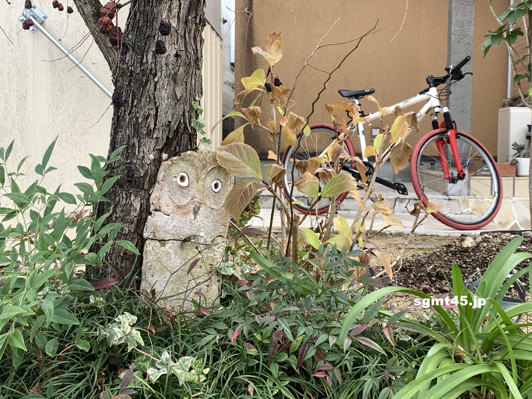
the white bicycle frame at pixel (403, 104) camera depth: 3574 millimetres
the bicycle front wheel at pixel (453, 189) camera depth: 3793 millimetres
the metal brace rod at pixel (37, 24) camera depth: 3375 millimetres
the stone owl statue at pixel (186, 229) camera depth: 1990 millimetres
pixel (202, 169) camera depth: 1998 millimetres
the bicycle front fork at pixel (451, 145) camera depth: 3419 millimetres
